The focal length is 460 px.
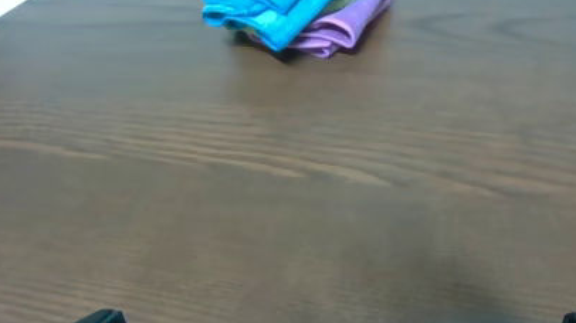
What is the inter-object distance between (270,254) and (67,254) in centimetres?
13.2

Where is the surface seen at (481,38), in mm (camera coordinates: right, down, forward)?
(200, -127, 459)

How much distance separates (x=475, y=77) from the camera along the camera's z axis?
1.342 ft

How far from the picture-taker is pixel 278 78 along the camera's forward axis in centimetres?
44.4

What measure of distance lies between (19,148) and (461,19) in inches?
17.67

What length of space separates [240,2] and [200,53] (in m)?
0.097

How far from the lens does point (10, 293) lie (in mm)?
293

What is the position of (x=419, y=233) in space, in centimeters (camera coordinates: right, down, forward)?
(8.4, 4.6, 28.6)

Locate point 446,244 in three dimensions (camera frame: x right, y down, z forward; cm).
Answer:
(9.8, 5.2, 27.6)

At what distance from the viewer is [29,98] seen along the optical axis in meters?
0.466

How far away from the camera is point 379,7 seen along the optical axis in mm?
492

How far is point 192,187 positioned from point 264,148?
64 mm

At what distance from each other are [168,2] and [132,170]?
1.063 feet

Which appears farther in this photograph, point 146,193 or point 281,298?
point 146,193

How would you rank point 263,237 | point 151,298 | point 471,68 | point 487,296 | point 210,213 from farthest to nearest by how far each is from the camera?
point 471,68
point 210,213
point 263,237
point 151,298
point 487,296

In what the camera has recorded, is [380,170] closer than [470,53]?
Yes

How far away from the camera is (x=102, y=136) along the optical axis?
40.4cm

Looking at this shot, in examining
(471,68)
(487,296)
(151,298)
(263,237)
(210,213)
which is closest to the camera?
(487,296)

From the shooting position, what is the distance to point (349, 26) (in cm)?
43.6

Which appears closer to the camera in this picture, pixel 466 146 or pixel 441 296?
pixel 441 296

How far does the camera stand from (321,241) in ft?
0.957

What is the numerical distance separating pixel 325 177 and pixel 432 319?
5.07 inches

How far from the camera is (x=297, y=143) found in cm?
36.7
